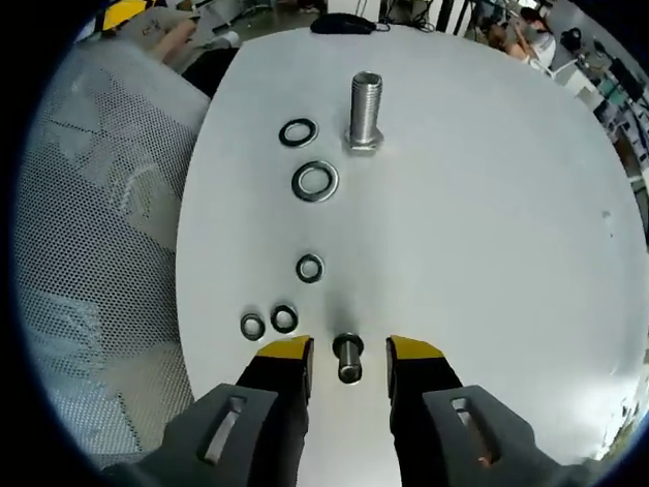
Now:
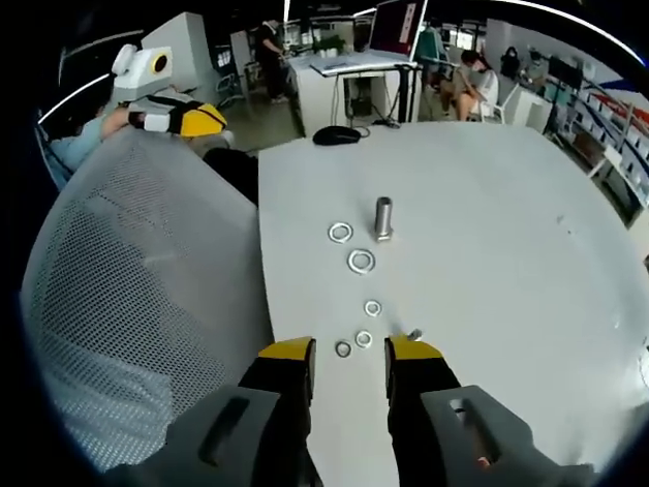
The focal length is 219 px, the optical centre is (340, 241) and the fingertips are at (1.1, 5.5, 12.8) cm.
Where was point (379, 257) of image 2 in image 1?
[346, 179]
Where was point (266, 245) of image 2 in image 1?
[200, 149]
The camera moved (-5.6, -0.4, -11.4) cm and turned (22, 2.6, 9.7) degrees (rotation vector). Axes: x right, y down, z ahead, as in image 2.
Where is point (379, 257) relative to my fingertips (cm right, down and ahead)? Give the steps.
Match in image 1: (346, 179)
Lens distortion: small
With the camera's turn undone = (346, 179) rotated by (-22, -2.6, -9.7) degrees = (333, 265)
Shift in x = 333 - 379 = -46 px
Pixels from centre = 333 - 340 = -7 px
Depth = (focal length · move right - pixels from centre · move ahead) / shift = (219 · (-5.6) - (-7) · (-11.4)) / (-46) = (-1226.4 - 79.8) / (-46) = -1306.2 / (-46) = 28.4 cm
Right of the camera ≈ 5.2 cm
Down from the camera ≈ 2.2 cm
Offset = (right, down, depth) - fingertips = (5.2, 2.2, 28.4) - (1.1, 5.5, 12.8) = (4.1, -3.3, 15.6) cm
If I closed now, would that point be between the fingertips? no
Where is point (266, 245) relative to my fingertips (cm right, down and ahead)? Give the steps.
Match in image 1: (200, 149)
Lens distortion: too large to triangulate
Estimated depth ≈ 31.4 cm
Right of the camera ≈ -11.0 cm
Down from the camera ≈ 0.6 cm
Offset = (right, down, depth) - fingertips = (-11.0, 0.6, 31.4) - (1.1, 5.5, 12.8) = (-12.1, -4.9, 18.6) cm
If I closed now, would that point be between the fingertips? no
